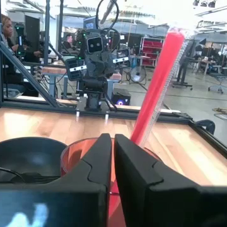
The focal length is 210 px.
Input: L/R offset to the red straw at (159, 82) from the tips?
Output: Right 0.6 inches
